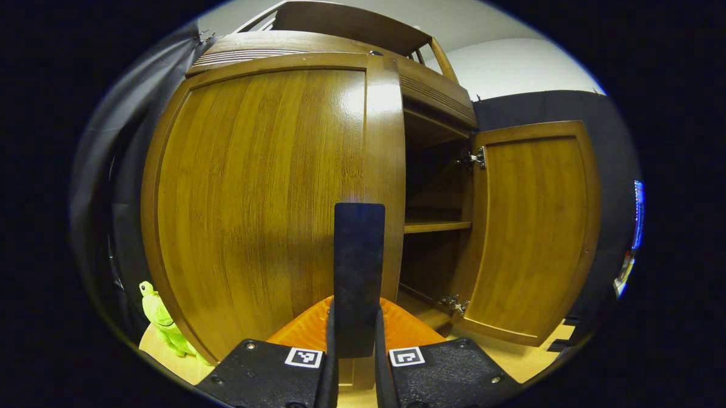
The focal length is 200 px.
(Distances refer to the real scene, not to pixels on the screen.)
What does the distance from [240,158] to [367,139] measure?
10.9cm

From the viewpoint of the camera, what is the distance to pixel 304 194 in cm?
14.6

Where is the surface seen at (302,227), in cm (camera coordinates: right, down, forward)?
(-4.7, 2.1, 14.5)

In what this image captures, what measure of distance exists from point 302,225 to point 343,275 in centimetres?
5.9

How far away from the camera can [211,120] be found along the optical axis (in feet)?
0.380

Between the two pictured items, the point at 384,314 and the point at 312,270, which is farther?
the point at 312,270

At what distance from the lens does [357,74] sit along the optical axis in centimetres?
16.1

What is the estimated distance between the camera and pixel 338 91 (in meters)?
0.154

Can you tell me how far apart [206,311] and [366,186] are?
0.199 meters

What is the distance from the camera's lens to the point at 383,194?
164mm

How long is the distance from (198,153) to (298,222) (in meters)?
0.112

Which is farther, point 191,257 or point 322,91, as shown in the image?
point 322,91

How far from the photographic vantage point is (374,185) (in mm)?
163

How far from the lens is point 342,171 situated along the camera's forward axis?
157mm

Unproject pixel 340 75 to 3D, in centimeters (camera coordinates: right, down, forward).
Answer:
(-2.1, -14.9, 15.6)

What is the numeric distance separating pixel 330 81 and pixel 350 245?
0.171 metres

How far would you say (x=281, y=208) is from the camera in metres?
0.139

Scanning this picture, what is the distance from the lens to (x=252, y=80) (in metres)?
0.127

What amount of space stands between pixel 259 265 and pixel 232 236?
3.4 centimetres

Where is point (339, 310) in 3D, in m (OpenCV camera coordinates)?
(-0.014, 0.075, 0.104)

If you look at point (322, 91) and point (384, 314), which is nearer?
point (384, 314)
